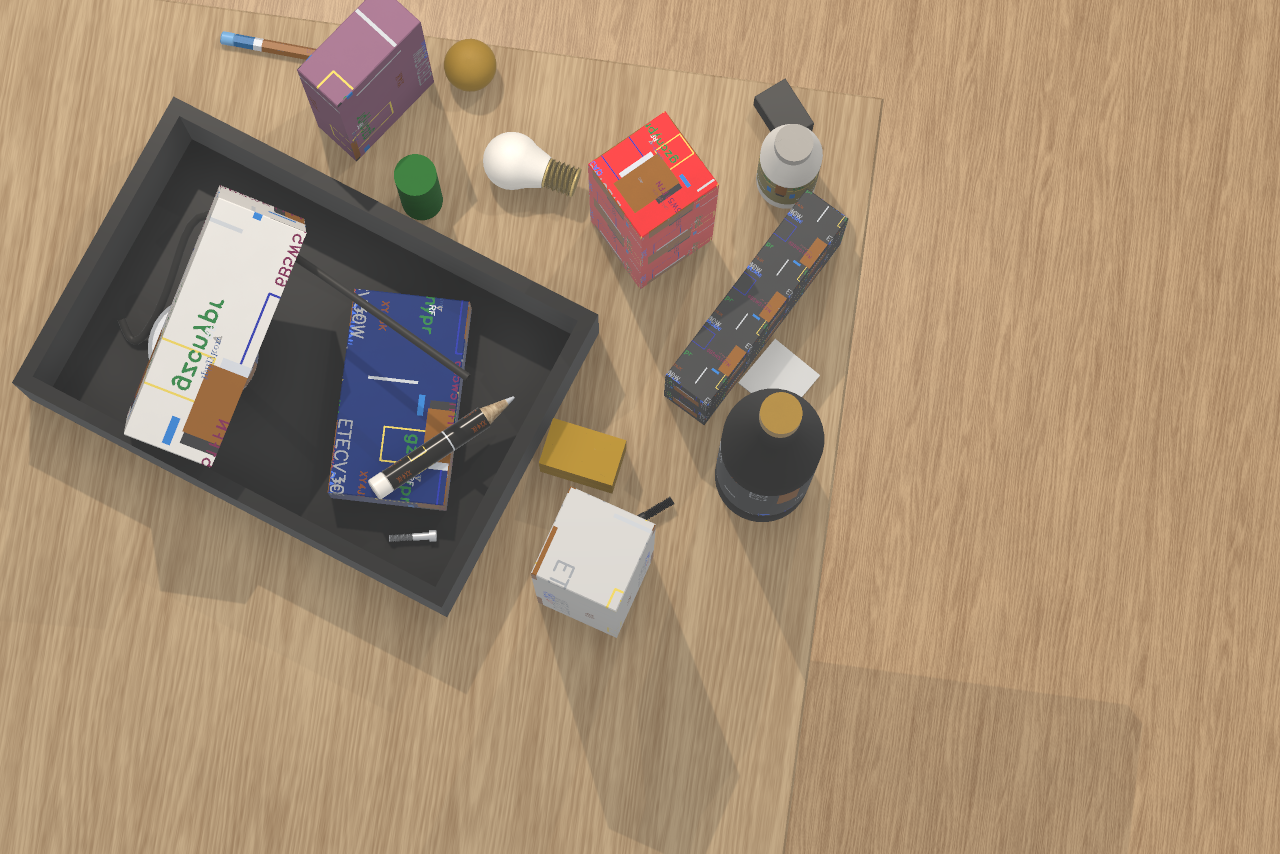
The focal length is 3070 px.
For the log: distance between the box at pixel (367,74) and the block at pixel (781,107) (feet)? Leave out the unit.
1.2
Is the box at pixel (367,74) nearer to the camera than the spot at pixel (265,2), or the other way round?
box at pixel (367,74)
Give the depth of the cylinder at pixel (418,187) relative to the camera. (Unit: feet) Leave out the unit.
7.9
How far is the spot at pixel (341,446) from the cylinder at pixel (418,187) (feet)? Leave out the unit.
0.7
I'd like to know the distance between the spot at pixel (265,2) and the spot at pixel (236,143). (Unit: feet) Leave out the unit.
3.3
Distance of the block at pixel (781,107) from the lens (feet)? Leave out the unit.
8.1
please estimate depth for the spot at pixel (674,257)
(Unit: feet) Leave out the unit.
8.0
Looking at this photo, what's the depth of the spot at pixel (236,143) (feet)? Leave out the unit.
8.0
